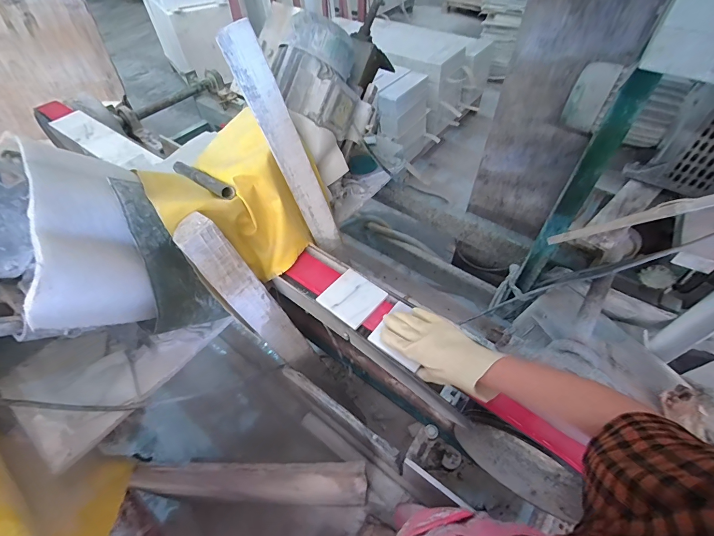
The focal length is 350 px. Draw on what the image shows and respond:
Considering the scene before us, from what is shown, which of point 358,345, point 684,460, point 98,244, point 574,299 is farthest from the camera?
point 574,299

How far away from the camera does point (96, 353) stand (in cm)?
69.6

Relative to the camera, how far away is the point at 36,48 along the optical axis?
188.1 cm

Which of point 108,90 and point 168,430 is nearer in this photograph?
point 168,430

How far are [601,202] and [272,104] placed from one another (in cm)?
92.4

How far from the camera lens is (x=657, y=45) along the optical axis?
43.8 centimetres

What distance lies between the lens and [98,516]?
55.6cm

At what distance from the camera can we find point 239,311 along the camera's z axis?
67.4 centimetres

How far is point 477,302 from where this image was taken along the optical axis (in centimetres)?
149.5

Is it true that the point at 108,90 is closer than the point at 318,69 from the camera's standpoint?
No

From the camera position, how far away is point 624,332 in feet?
3.107

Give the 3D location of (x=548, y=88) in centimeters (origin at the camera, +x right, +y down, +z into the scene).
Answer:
(52.3, -49.0, 95.4)

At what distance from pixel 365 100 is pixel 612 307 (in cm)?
88.9

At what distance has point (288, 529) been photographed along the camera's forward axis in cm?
109.2

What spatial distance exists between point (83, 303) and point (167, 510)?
102.8 cm

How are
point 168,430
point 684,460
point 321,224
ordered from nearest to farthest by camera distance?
1. point 684,460
2. point 321,224
3. point 168,430

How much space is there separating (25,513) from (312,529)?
842mm

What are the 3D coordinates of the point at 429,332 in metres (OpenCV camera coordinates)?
(0.121, 0.107, 0.587)

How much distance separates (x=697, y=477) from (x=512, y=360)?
0.833 feet

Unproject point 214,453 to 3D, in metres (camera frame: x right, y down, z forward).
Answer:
(-0.519, 0.677, 1.281)

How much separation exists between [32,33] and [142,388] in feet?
7.519

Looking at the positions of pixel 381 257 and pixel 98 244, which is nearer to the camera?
pixel 98 244

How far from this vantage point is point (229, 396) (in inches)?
53.96
